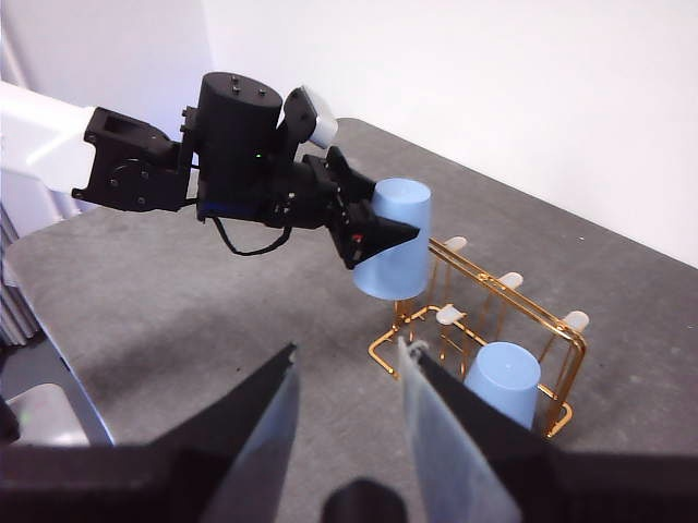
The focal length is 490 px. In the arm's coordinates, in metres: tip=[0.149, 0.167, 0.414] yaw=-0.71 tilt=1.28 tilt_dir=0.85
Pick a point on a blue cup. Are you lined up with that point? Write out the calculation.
Blue cup: pixel (503, 376)
Going straight down, the gripper lands at: (353, 486)
Gap right in the picture ~ 0.137 m
Gap up in the picture ~ 0.201 m
Picture right, in the arm's axes = (cos(yaw), sin(yaw)) = (cos(-0.71), sin(-0.71)) = (0.758, -0.652)
Picture up, in the arm's axes = (-sin(yaw), cos(yaw)) = (0.652, 0.758)
Move = gap right * picture right + gap up * picture up = 0.137 * (0.758, -0.652) + 0.201 * (0.652, 0.758) = (0.235, 0.063) m
Goal = tip + move = (0.149, 0.167) + (0.235, 0.063) = (0.384, 0.230) m
Length of the move = sqrt(0.235**2 + 0.063**2) = 0.243 m
Lined up (within 0.02 m)? 0.243 >= 0.02, so no
